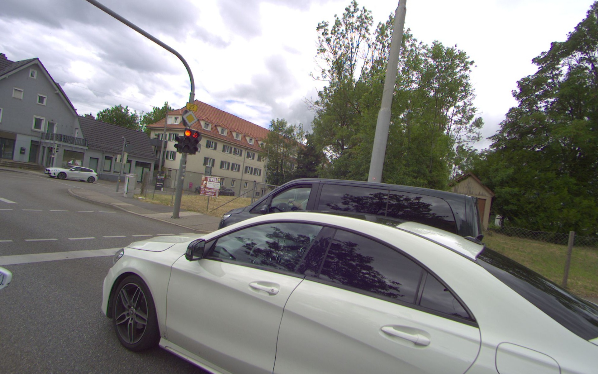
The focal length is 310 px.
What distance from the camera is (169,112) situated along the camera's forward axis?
5159 cm

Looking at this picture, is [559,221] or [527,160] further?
[527,160]

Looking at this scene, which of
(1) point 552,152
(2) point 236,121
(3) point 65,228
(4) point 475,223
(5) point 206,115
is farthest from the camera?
(2) point 236,121

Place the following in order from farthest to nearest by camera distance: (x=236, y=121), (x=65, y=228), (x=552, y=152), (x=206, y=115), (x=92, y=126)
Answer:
(x=236, y=121)
(x=206, y=115)
(x=92, y=126)
(x=552, y=152)
(x=65, y=228)

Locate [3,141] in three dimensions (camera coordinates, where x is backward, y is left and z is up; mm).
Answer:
(-33224, 32114, 5575)

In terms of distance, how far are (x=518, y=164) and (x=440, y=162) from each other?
11910 mm

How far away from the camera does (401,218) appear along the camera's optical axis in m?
2.50

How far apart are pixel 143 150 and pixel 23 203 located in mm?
36136

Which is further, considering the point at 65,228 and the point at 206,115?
the point at 206,115

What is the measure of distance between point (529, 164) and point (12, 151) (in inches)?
1932

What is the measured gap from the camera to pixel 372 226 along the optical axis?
1.98 m

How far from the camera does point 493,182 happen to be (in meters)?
20.9

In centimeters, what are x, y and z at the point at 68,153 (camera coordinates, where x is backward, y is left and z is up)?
(-3852, 2909, 510)

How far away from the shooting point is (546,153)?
20.1 m

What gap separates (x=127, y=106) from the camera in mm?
49196

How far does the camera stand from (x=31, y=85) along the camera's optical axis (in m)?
34.6

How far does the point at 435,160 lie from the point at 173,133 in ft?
152

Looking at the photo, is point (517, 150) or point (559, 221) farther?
point (517, 150)

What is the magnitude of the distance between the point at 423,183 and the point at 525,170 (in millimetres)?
13292

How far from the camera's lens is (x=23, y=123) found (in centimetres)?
3445

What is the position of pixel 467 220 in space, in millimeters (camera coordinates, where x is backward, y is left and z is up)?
(-3894, -2125, -307)

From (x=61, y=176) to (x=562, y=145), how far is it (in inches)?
1591

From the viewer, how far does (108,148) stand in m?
38.7
